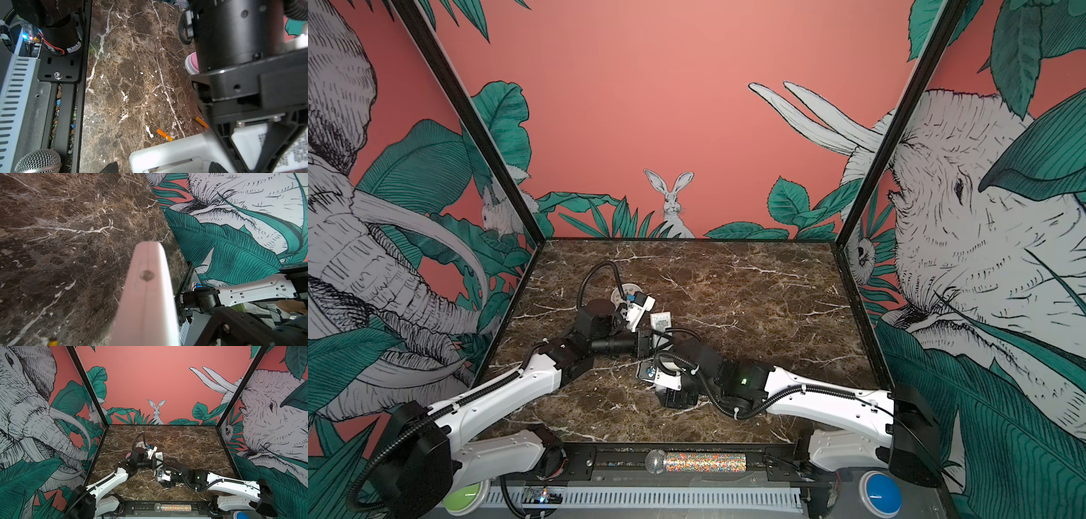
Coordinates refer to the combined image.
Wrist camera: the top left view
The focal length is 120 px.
- hmm, the remote control seen at (177, 153)... left of my hand or right? Reply in plain English.
- From what I can see, right.
- Compute the distance along the gripper's forward axis from the finger tips to the remote control seen at (177, 153). Report lengths in meters. Reply in plain English.
- About 0.017 m, forward only.
